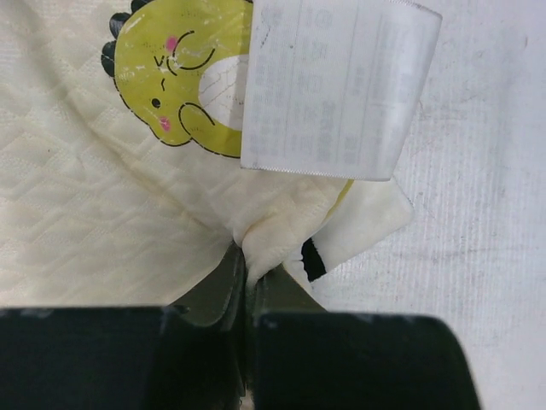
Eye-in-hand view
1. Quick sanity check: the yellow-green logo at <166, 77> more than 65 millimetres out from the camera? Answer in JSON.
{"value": true}
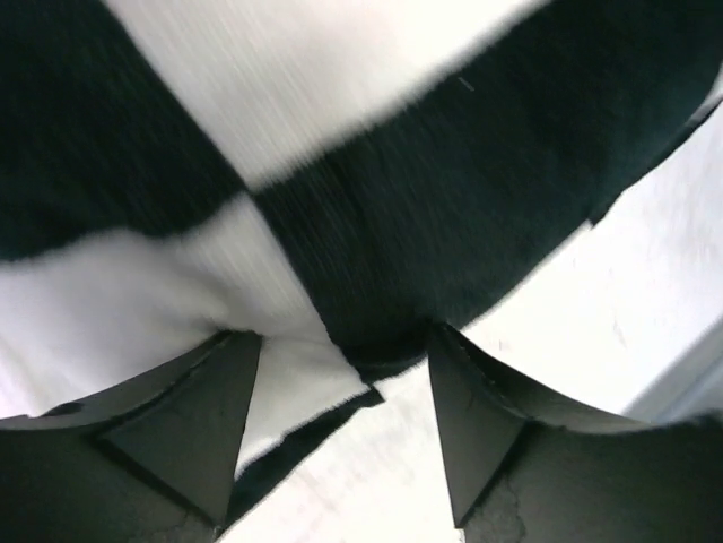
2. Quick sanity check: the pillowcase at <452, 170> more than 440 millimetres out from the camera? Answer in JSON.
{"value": false}
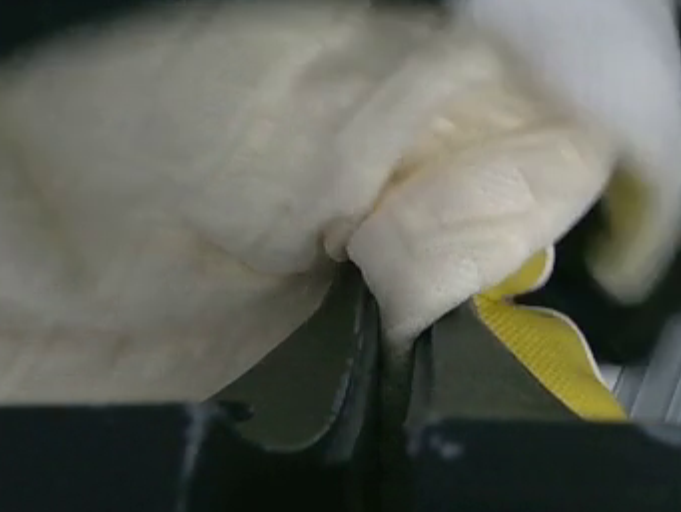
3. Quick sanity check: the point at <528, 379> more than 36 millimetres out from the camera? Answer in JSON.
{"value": true}
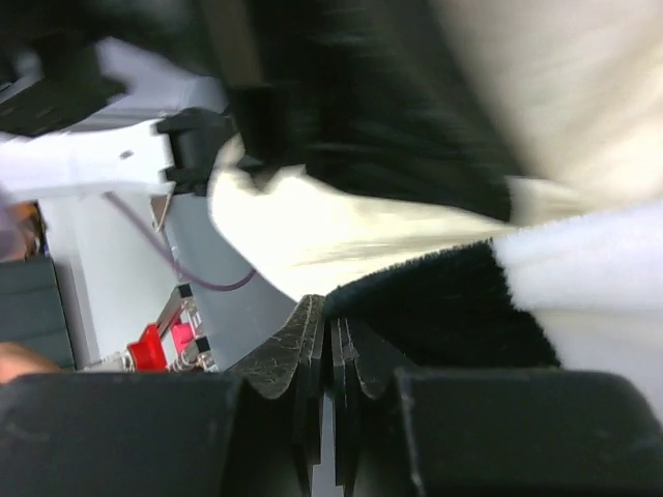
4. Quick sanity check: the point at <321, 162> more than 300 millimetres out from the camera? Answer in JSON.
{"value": false}
